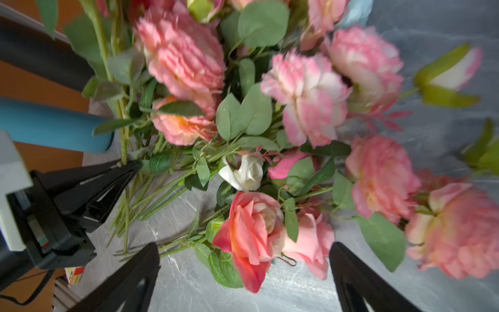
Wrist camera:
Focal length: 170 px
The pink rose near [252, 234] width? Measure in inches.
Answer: Roughly 2.5 in.
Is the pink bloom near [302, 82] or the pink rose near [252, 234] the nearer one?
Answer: The pink bloom.
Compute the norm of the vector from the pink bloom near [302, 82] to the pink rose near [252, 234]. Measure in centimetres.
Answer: Roughly 13.3 cm.
